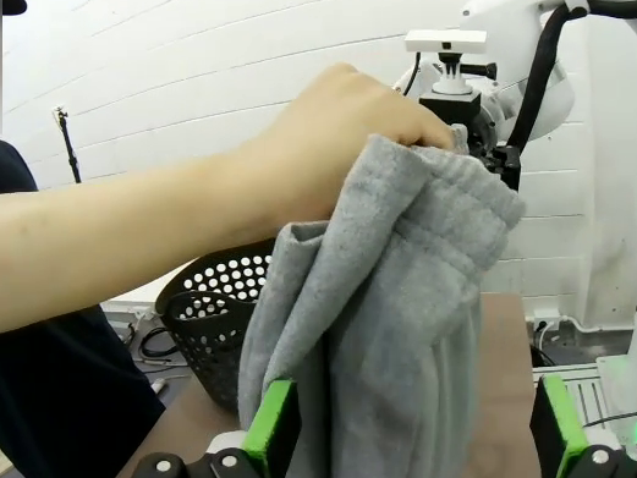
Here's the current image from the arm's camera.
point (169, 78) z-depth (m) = 1.87
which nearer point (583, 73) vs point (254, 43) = point (583, 73)
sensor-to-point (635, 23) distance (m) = 0.35
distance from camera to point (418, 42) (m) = 0.37
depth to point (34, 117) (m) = 2.23
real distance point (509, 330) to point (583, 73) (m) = 1.20
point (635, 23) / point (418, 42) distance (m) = 0.26
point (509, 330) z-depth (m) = 0.72
